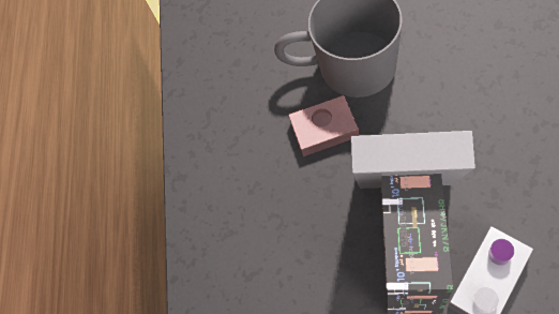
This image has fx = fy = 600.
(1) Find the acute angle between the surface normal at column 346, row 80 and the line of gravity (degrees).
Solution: 87 degrees
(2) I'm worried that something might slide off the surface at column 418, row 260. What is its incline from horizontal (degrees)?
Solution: 0 degrees
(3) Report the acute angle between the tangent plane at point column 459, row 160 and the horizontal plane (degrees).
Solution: 16 degrees
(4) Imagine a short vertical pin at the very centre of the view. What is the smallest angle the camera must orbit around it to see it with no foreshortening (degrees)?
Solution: 64 degrees
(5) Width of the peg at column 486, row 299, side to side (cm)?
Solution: 2 cm
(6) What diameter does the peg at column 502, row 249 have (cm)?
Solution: 2 cm
